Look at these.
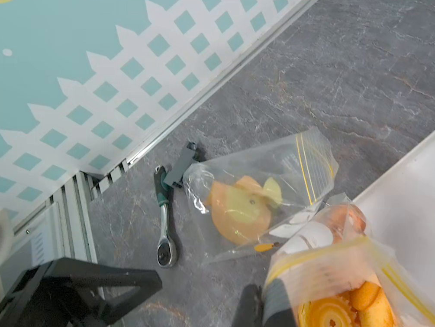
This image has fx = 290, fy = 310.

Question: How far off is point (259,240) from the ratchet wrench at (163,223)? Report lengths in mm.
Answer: About 177 mm.

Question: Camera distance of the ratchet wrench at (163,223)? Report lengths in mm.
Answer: About 456 mm.

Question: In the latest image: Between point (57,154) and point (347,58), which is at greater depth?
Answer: Point (57,154).

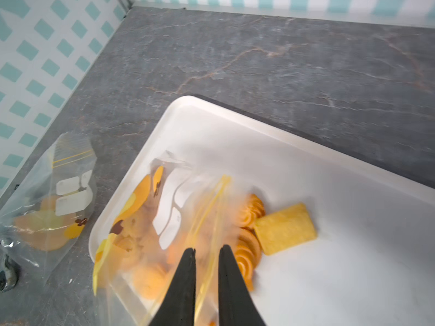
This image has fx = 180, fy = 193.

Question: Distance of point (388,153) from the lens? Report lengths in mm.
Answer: About 209 mm.

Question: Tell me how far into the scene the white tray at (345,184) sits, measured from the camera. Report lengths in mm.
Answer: About 208 mm.

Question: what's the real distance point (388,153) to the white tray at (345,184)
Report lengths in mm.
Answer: About 54 mm.

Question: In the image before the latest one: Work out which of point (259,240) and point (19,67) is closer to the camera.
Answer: Point (259,240).

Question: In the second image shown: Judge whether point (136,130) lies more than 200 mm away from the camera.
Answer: Yes.

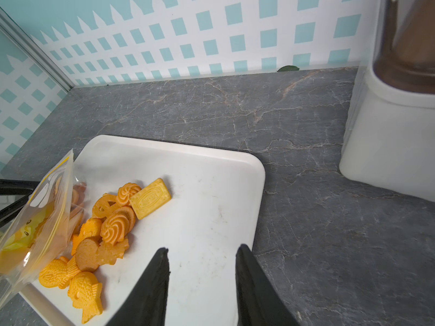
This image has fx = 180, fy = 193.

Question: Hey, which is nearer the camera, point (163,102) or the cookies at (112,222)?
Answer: The cookies at (112,222).

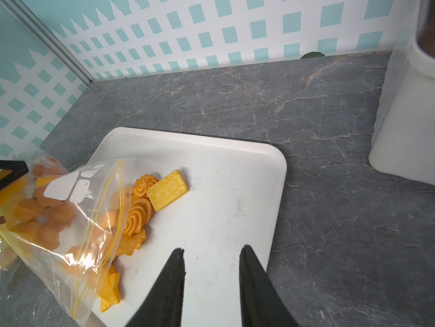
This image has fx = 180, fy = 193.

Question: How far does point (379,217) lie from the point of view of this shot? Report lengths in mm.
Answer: About 191 mm.

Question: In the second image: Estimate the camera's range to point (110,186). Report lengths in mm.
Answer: About 302 mm.

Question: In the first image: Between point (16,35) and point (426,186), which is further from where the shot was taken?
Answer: Point (16,35).

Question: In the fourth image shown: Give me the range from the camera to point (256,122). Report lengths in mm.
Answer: About 300 mm.

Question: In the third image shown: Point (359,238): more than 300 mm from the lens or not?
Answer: No.

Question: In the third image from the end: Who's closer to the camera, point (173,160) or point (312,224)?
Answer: Point (312,224).

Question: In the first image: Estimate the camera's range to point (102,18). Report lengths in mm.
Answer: About 454 mm.

